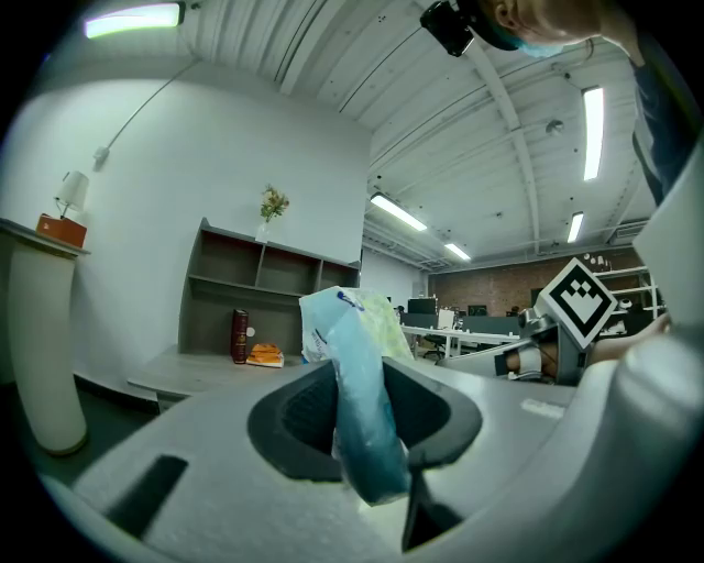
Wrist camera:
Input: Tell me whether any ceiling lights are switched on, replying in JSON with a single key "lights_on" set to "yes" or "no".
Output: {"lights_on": "yes"}
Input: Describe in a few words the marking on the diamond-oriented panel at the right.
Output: black-and-white, blocky square marker
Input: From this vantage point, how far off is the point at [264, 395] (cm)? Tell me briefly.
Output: The camera is separated from the point at [264, 395] by 5.9 cm.
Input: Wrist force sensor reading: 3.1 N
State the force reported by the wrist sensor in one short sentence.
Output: The wrist sensor reports a force of 3.1 N.
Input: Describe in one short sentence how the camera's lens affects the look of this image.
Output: The wide-angle lens bends straight lines and leaves dark, rounded corners.
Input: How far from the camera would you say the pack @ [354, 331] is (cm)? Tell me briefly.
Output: Relative to the camera, the pack @ [354, 331] sits at a depth of 10.5 cm.
